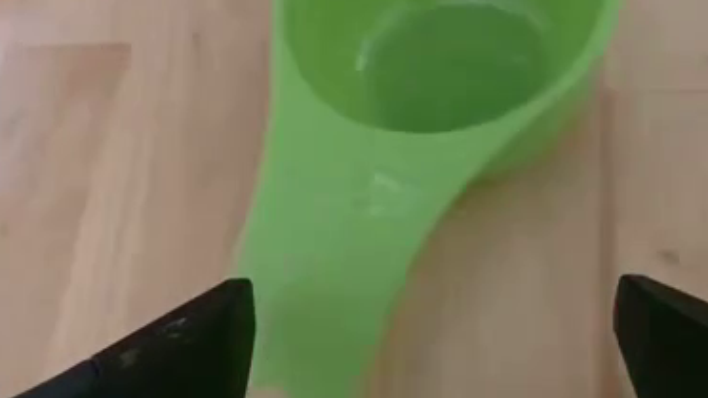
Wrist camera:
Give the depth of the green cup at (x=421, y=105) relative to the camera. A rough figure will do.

That's 16 centimeters.

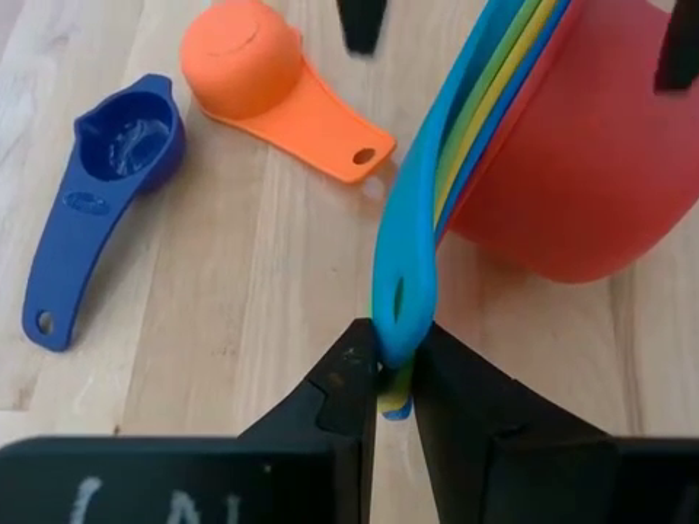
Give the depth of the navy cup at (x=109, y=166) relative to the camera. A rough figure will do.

That's 22 centimeters.

